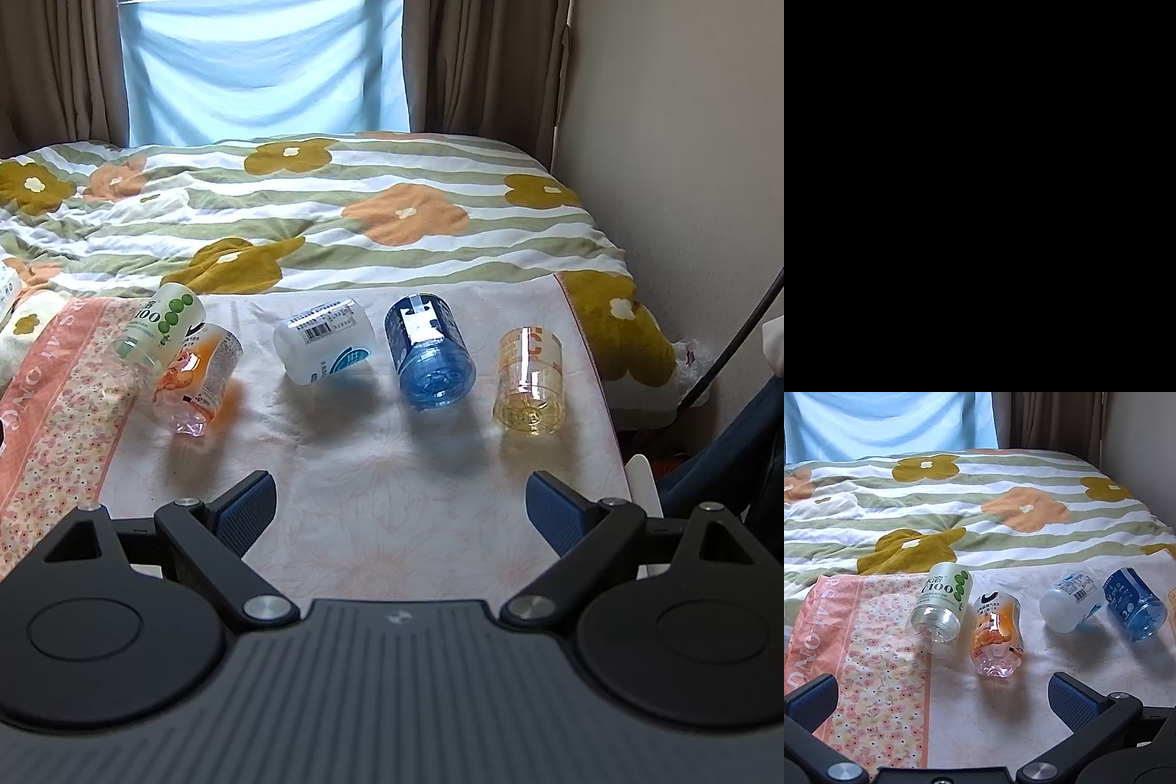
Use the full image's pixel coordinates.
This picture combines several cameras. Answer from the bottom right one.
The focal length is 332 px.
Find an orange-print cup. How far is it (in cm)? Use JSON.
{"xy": [996, 632], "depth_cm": 34.5}
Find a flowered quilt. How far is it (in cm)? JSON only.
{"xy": [904, 506], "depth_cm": 105.4}
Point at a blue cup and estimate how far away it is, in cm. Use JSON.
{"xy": [1135, 603], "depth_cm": 37.2}
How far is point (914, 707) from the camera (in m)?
0.349
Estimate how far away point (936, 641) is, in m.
0.412
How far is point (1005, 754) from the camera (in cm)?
30.4
